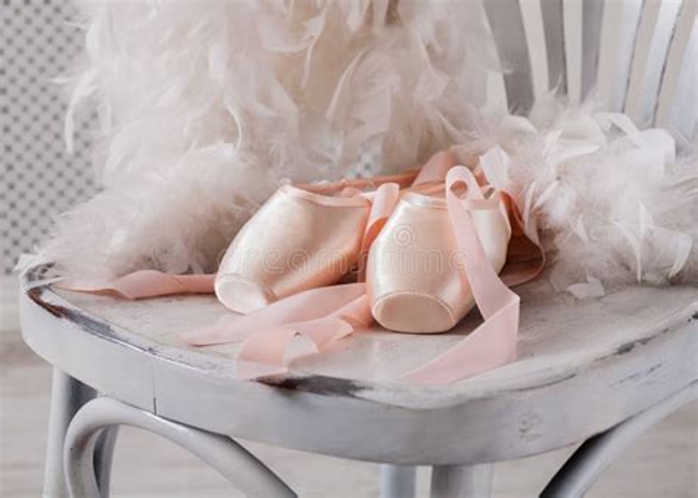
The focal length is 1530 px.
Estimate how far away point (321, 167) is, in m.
1.001
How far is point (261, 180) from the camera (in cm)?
94.3
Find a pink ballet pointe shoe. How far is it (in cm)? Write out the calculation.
Position in the image: (299, 240)
Edge pixels: (218, 296), (416, 173)
Size in pixels = √((416 − 218)² + (296 − 173)²) = 233 px
Real size ≈ 13.2 cm
Distance = focal length × real size / size in pixels = 1530 × 13.2 / 233 = 86.7 cm
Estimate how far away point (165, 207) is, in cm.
89.8
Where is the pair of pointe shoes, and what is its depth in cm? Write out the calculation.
Position in the image: (368, 246)
Edge pixels: (224, 258), (510, 235)
Size in pixels = √((510 − 224)² + (258 − 235)²) = 287 px
Real size ≈ 16.1 cm
Distance = focal length × real size / size in pixels = 1530 × 16.1 / 287 = 85.8 cm
